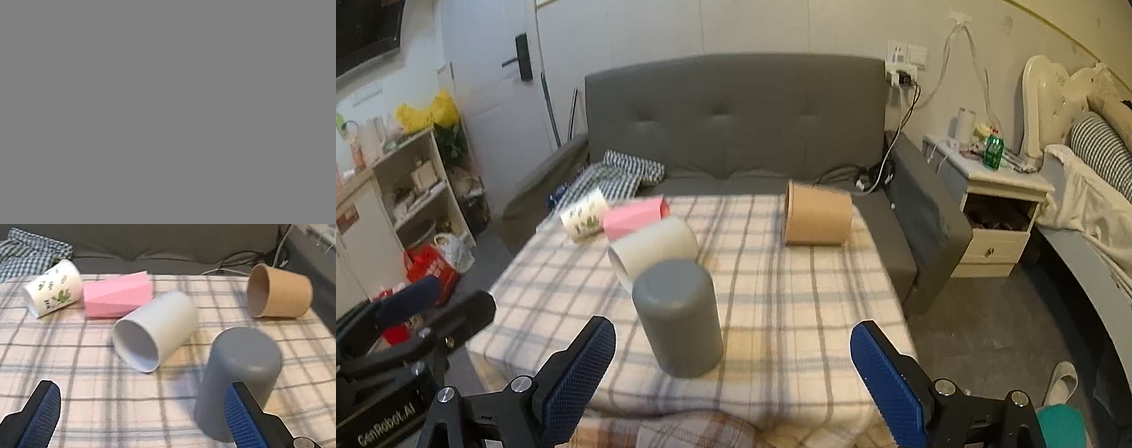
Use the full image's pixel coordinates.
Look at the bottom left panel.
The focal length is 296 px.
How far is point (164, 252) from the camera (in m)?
1.098
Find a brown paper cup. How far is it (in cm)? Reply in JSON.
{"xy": [280, 291], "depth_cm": 41.3}
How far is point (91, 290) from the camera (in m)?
0.418
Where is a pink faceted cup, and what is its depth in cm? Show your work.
Pixel: (115, 293)
Endpoints: (83, 302), (152, 291)
Span in pixels = sqrt((152 - 83)^2 + (302 - 291)^2) = 70 px
Real span ≈ 9.8 cm
Depth = focal length * real span / span in pixels = 296 * 9.8 / 70 = 41.4 cm
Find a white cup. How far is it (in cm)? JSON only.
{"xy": [155, 334], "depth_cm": 31.9}
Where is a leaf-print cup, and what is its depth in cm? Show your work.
Pixel: (53, 296)
Endpoints: (46, 271), (61, 308)
Span in pixels = sqrt((61 - 46)^2 + (308 - 271)^2) = 40 px
Real span ≈ 6.0 cm
Depth = focal length * real span / span in pixels = 296 * 6.0 / 40 = 44.4 cm
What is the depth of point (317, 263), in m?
0.832
